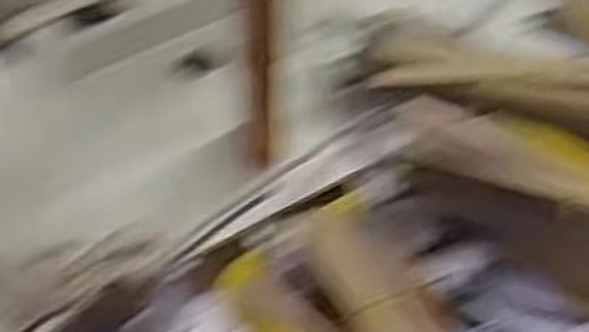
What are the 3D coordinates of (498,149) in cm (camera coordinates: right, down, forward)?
(12.2, -1.0, 61.2)

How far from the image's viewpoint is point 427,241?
1.940 feet

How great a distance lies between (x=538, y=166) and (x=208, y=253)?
205mm

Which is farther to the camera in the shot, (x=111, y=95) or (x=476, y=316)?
(x=111, y=95)

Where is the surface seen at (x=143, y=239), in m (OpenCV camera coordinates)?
(-0.088, 0.043, 0.576)

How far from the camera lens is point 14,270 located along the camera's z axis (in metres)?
0.577

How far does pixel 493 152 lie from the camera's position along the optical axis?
60.6 centimetres

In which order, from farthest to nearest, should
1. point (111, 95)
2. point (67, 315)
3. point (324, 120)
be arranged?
point (111, 95), point (324, 120), point (67, 315)

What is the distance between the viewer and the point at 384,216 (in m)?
0.589

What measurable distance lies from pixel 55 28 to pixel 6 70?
49mm

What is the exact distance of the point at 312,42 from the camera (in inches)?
27.55

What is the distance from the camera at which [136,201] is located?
0.682m

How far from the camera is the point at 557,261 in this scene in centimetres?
59.8

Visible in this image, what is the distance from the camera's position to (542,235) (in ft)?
1.950

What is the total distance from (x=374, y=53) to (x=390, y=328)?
0.220 metres

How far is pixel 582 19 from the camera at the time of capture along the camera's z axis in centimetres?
75.0

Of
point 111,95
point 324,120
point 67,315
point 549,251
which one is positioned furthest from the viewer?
point 111,95

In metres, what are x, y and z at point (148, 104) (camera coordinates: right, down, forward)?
(-0.109, -0.046, 0.734)

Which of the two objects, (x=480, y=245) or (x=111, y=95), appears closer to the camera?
(x=480, y=245)

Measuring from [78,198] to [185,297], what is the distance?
6.53 inches

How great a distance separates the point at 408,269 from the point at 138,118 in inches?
9.91

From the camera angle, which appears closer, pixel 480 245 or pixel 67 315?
pixel 67 315

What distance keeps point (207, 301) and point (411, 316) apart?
116 millimetres
